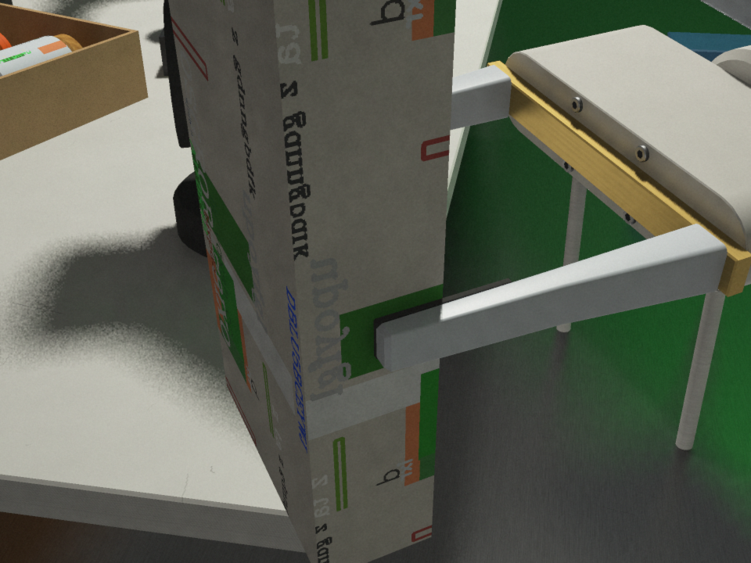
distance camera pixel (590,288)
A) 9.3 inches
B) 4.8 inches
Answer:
A)
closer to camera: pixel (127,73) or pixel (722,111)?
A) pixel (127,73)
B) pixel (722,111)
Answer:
B)
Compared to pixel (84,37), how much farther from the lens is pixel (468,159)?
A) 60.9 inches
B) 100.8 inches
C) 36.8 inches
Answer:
A)
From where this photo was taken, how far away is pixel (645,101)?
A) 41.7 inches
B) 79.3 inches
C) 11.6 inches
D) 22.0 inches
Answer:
C)
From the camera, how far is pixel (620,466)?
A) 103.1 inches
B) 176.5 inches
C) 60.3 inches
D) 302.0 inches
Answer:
C)
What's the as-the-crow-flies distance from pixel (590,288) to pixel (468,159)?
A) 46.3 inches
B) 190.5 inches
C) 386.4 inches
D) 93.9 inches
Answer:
D)
